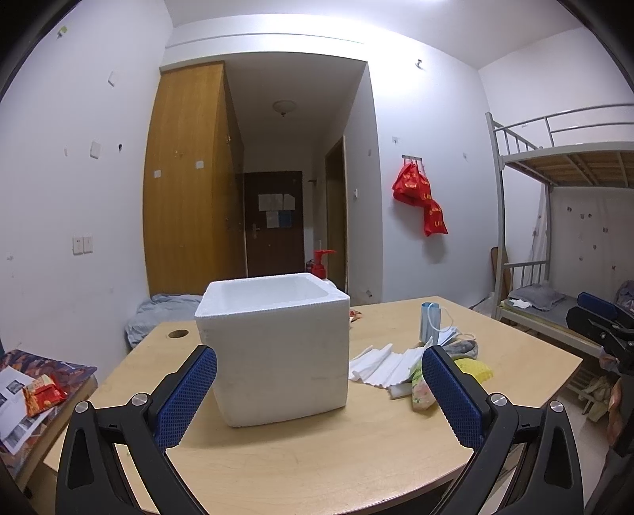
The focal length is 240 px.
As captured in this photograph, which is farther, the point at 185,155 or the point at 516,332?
the point at 185,155

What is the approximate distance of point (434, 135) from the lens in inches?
69.25

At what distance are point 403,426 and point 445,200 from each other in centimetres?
209.8

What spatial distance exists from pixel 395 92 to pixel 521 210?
170.9 cm

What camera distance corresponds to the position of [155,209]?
59.24 inches

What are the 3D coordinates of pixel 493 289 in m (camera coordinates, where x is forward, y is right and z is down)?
(2.192, 1.930, 0.153)

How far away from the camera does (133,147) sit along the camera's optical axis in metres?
1.184

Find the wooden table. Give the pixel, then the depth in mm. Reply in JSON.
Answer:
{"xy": [317, 456], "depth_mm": 219}

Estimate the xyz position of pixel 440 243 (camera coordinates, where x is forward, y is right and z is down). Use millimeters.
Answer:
(1931, 1066, -283)

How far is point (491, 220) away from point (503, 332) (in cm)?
219.2

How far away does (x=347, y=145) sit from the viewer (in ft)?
7.602

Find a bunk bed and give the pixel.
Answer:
(568, 163)

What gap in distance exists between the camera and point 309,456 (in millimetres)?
219

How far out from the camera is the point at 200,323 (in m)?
0.226

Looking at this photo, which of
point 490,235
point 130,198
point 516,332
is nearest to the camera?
point 516,332

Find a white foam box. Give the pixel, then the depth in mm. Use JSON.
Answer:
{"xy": [274, 341], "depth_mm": 254}

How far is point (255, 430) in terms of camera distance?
258 mm

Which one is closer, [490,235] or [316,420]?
[316,420]

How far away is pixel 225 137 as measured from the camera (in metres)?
1.980

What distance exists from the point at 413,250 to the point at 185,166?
1907mm
